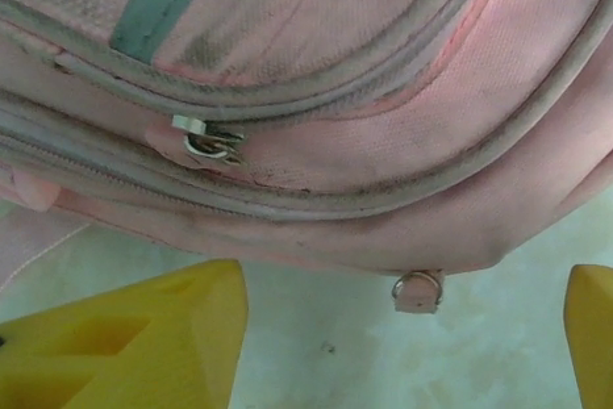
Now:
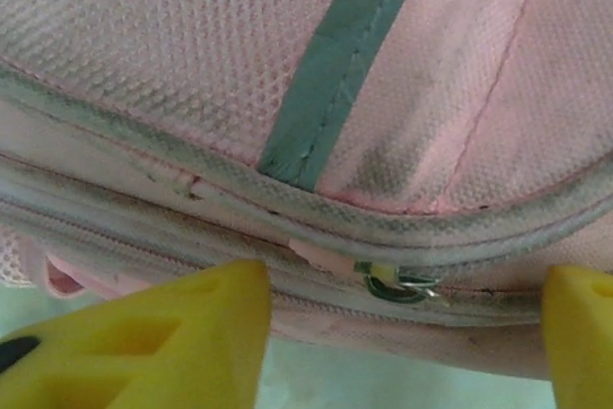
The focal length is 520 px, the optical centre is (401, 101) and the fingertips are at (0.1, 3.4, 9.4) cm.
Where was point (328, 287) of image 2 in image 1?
[179, 181]
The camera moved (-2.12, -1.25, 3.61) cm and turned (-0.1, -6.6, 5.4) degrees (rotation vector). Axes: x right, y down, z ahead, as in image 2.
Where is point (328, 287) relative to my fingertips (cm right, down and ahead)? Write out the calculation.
Same point in image 1: (179, 181)
Lens distortion: small
Without the rotation = (179, 181) rotated by (0.1, 6.6, -5.4) degrees = (255, 194)
Disparity in y = 194 - 287 = -93 px
Pixels from centre = 194 - 101 = 93 px
Depth = (focal length * move down - pixels from centre * move ahead) / disparity = (520 * (-1.25) - 93 * 3.61) / (-93) = (-650 - 335.73) / (-93) = -985.73 / (-93) = 10.6 cm
Right of the camera = (x - centre x) * depth / focal length = (328 - 401) * 10.6 / 520 = -1.5 cm
Down from the camera = (y - centre y) * depth / focal length = (287 - 101) * 10.6 / 520 = 3.8 cm
Offset = (right, down, depth) - fingertips = (-1.5, 3.8, 10.6) - (0.1, 3.4, 9.4) = (-1.6, 0.4, 1.2) cm
Is that point where the fingertips would close? maybe
